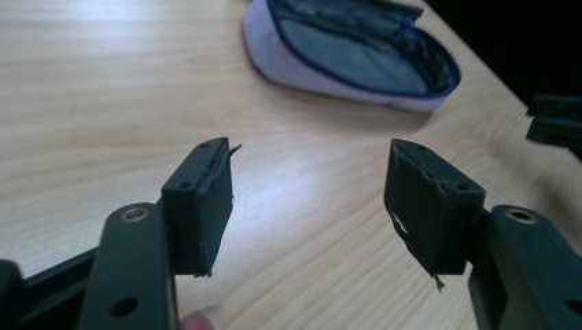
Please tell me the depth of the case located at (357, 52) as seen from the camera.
31.8 centimetres.
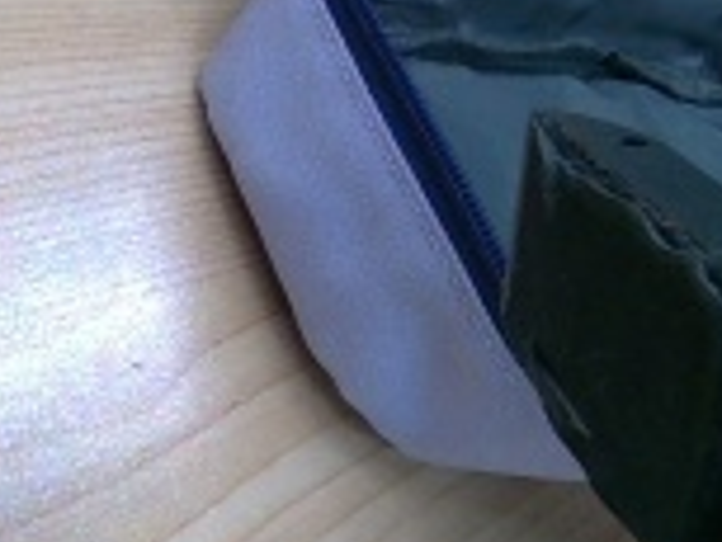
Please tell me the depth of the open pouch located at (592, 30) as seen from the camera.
28.7 centimetres.
